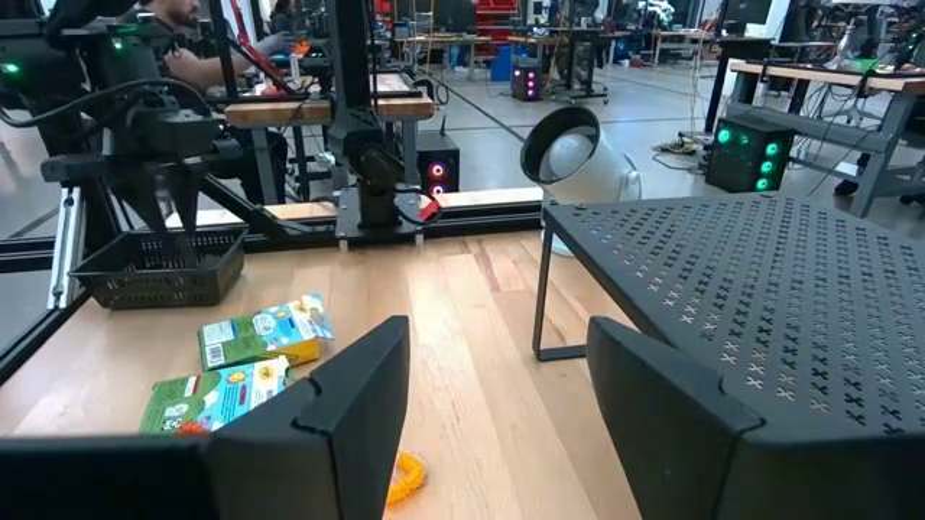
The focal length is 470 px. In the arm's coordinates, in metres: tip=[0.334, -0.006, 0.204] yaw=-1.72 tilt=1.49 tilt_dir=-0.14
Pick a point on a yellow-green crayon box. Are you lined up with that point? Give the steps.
Yellow-green crayon box: at (286, 330)
Spot straight below the gripper: below the image
Error right in the image ~ -0.179 m
Error up in the image ~ 0.278 m
Image right, in the arm's axes = (cos(yaw), sin(yaw)) = (cos(-1.72), sin(-1.72)) = (-0.149, -0.989)
Image up, in the arm's axes = (-sin(yaw), cos(yaw)) = (0.989, -0.149)
Move = error right * image right + error up * image up = -0.179 * (-0.149, -0.989) + 0.278 * (0.989, -0.149) = (0.302, 0.136) m
Goal = tip + move = (0.334, -0.006) + (0.302, 0.136) = (0.636, 0.130) m
Length of the move = sqrt(0.302**2 + 0.136**2) = 0.331 m
Lined up (within 0.02 m)? 0.331 >= 0.02, so no
